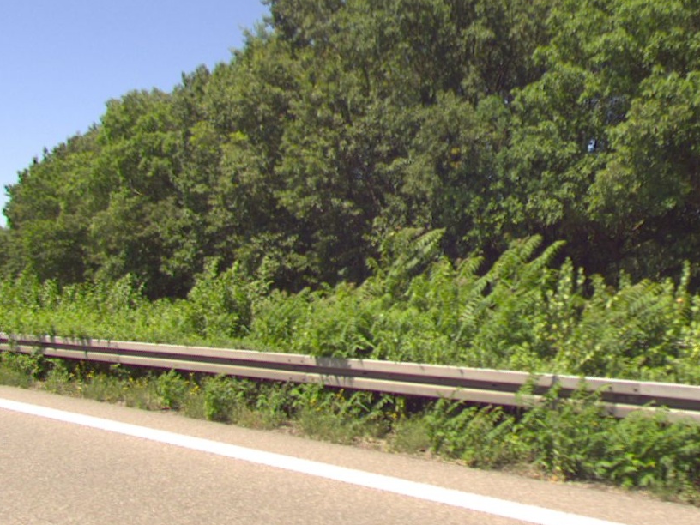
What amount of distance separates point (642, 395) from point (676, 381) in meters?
0.30

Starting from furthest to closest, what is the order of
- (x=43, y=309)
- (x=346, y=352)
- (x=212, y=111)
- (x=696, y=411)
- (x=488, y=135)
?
(x=212, y=111)
(x=488, y=135)
(x=43, y=309)
(x=346, y=352)
(x=696, y=411)

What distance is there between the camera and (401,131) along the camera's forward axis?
124ft

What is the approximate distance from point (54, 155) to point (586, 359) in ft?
268

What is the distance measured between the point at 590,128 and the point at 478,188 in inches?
199

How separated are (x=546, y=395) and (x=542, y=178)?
25.7 meters

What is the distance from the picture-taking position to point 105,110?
216ft

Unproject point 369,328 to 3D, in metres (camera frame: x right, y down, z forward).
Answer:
(0.22, 0.68, 9.03)

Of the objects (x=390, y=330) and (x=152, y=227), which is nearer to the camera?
(x=390, y=330)

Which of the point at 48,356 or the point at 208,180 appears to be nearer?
the point at 48,356

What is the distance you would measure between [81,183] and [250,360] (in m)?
58.6

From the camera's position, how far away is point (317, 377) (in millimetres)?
9037

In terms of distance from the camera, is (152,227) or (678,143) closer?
(678,143)

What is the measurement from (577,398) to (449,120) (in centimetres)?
2807

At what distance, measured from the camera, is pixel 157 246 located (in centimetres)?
6944

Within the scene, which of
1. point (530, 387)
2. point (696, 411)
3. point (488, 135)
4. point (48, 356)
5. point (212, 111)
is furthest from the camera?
point (212, 111)

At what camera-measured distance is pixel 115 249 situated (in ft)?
201

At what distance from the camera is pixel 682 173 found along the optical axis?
2996 centimetres

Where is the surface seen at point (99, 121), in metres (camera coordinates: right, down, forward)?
(-17.87, -9.85, 63.41)

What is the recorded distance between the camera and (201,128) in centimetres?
5359

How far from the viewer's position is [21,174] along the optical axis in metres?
81.9

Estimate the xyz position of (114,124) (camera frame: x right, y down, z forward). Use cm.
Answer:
(-1674, -962, 6331)

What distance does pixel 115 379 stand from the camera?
1302 cm
